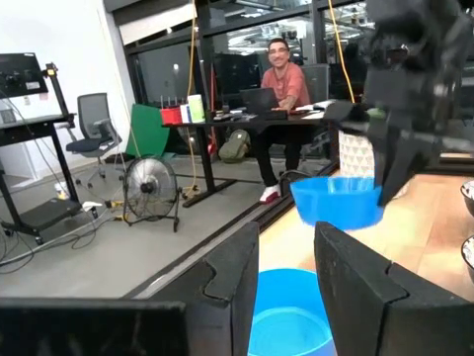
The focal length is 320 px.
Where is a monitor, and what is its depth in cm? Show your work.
Position in the image: (3, 75)
Endpoints: (0, 53), (6, 96)
Size in pixels = √((6 − 0)² + (96 − 53)²) = 43 px
Actual size ≈ 34.7 cm
Distance from the camera = focal length × actual size ÷ size in pixels = 320 × 34.7 ÷ 43 = 258.2 cm
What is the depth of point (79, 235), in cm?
260.4
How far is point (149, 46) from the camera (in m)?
4.029
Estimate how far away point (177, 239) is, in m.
2.350
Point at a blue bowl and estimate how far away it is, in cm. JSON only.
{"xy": [290, 332], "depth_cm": 32.7}
